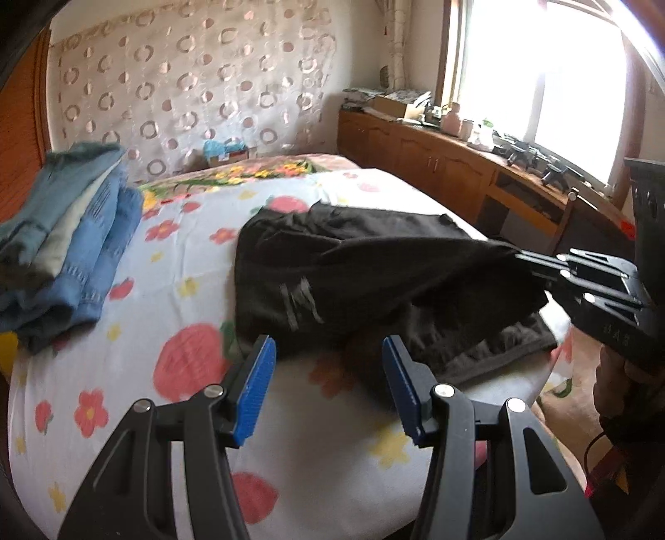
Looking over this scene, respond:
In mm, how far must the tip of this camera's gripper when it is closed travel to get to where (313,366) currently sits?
56

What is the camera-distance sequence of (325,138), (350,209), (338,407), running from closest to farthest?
(338,407)
(350,209)
(325,138)

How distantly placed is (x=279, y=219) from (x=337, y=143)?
2.140m

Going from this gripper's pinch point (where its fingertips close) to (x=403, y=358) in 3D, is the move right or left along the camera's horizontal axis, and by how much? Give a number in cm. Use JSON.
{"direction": "right", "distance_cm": 3.0}

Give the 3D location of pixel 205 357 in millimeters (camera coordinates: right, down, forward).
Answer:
(-96, 62, 172)

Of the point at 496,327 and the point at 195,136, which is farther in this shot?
the point at 195,136

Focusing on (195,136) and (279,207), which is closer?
(279,207)

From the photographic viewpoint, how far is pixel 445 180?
1301mm

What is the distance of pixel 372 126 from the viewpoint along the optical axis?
1660 millimetres

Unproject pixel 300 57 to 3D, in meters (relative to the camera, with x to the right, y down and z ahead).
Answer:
(-0.230, -1.693, 1.429)

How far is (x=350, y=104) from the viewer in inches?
71.27

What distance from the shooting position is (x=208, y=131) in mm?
1562

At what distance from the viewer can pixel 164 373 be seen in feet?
0.507

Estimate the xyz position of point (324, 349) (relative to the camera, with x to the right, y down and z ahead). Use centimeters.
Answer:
(-0.4, 5.5, 18.7)

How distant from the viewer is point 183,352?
0.563 ft

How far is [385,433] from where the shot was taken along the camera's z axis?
141 millimetres

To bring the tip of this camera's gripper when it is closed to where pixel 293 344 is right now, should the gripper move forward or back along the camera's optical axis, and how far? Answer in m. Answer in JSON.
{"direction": "forward", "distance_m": 0.052}

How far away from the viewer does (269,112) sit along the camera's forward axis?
166.8 centimetres

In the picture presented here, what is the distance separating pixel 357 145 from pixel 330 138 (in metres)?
0.308

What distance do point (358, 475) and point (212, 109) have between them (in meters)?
2.114

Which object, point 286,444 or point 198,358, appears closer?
point 286,444

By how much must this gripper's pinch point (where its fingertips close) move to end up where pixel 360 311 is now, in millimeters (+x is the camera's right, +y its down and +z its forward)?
(21, -10, 48)

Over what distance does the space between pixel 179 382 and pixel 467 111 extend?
1869 mm

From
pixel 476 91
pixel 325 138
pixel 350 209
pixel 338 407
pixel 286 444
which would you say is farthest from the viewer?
pixel 325 138

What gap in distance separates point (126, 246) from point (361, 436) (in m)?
0.349

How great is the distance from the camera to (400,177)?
1.617 m

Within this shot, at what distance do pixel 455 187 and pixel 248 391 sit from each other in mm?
1491
